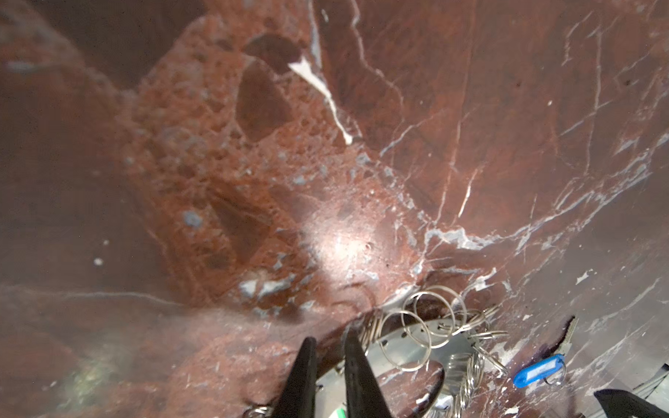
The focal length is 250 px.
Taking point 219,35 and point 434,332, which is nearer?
point 219,35

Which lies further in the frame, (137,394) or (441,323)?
(441,323)

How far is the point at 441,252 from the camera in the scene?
4.58 inches

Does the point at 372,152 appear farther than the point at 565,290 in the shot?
No

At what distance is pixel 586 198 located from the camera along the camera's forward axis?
0.140 m

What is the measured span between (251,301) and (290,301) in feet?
0.050

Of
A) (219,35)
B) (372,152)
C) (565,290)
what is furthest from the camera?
(565,290)

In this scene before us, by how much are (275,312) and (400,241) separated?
0.057m

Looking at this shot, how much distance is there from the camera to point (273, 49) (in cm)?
6.3

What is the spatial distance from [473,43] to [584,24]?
0.164 feet

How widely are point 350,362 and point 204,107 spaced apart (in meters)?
0.081

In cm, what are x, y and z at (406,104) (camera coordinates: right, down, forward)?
(2.3, -3.2, 8.1)

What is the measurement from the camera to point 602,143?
4.92 inches

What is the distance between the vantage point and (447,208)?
10.6 centimetres

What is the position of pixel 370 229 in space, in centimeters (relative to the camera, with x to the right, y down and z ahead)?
(1.4, 0.7, 9.7)

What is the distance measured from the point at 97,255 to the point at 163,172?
1.16 inches

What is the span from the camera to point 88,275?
69mm

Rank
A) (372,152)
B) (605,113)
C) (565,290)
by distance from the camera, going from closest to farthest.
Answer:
1. (372,152)
2. (605,113)
3. (565,290)

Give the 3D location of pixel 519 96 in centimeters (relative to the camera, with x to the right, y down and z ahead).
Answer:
(7.0, -4.0, 9.6)

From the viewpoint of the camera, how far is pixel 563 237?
0.487ft

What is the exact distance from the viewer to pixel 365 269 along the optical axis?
10.4 cm

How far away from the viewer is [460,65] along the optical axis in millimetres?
82

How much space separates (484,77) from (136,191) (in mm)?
113
